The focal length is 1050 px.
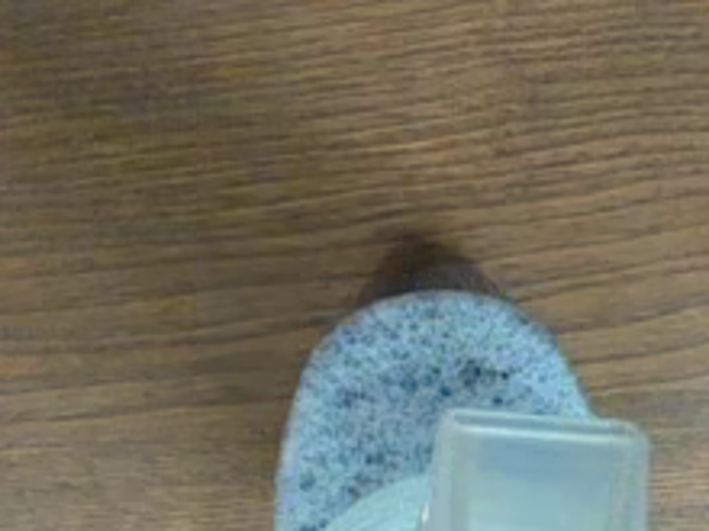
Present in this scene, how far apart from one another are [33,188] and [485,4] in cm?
10.8

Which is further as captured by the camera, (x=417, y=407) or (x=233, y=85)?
(x=233, y=85)

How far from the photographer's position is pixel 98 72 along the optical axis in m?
0.238

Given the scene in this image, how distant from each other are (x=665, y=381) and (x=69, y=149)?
14.3cm

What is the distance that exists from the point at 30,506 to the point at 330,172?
0.340ft

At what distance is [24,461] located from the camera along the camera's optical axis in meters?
0.242

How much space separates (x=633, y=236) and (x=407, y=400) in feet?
0.375

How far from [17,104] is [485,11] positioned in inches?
4.16

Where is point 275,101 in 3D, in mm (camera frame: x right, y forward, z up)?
(-17, 235, 36)

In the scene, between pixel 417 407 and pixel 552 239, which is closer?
pixel 417 407

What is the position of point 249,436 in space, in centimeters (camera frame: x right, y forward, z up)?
(-2.4, 23.8, -3.9)

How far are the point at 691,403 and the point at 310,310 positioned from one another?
3.44 inches

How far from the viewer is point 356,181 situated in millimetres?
234

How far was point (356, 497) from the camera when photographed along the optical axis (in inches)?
5.10

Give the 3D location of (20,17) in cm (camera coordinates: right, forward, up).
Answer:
(-7.3, 23.9, 5.4)

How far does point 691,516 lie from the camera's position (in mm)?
229

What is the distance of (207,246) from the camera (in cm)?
23.7

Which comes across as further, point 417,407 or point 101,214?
point 101,214

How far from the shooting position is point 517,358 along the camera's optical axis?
0.434ft

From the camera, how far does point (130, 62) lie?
0.780ft

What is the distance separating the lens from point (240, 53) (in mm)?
236
